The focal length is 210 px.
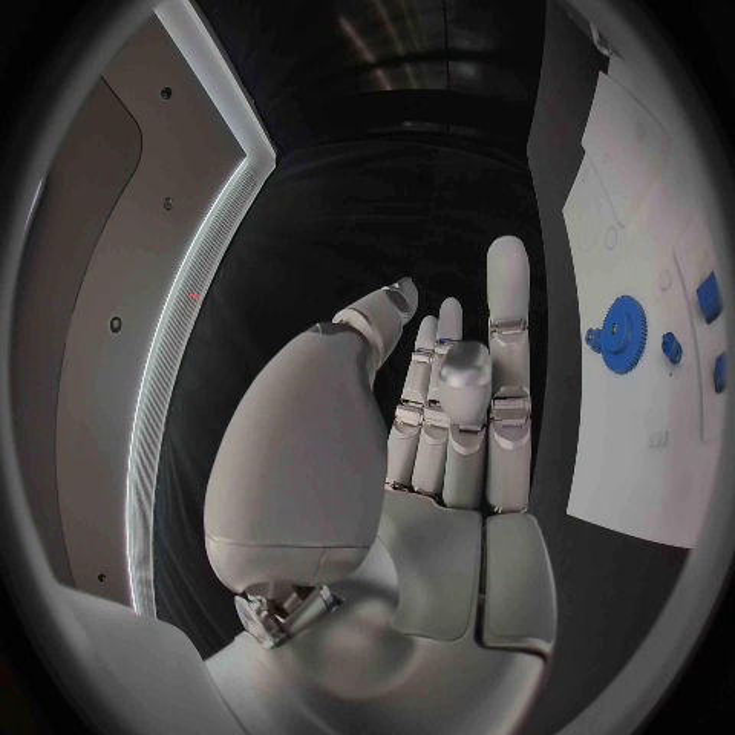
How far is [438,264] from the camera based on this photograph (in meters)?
0.533

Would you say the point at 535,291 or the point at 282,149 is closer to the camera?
the point at 535,291

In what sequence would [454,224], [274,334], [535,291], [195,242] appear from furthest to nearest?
[195,242] > [274,334] > [454,224] > [535,291]

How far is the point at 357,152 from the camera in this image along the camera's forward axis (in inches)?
32.17

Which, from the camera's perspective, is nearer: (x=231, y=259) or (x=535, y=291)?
(x=535, y=291)

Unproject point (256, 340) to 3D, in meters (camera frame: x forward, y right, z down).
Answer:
(0.730, -0.441, -0.087)

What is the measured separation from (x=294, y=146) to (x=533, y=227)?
4.932 feet

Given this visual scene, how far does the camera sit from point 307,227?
784 millimetres

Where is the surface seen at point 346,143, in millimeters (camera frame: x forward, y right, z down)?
(883, -132, -993)

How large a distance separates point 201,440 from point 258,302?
0.572m

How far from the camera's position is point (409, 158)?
0.686 metres

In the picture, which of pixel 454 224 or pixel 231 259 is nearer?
pixel 454 224

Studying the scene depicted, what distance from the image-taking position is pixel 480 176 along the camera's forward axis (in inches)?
21.77

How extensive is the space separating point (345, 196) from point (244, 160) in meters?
1.004

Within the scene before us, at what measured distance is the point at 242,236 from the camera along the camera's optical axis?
1008 mm

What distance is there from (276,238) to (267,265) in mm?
131

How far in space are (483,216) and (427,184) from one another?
23.3 centimetres

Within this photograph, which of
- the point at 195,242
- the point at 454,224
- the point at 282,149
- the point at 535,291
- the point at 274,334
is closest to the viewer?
the point at 535,291

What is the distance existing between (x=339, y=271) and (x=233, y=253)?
0.833 meters

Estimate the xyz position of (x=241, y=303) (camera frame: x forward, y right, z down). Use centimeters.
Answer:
(82.9, -59.4, -23.8)

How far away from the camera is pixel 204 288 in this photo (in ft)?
3.248

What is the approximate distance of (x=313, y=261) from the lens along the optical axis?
28.17 inches

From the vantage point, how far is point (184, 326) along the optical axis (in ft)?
3.064
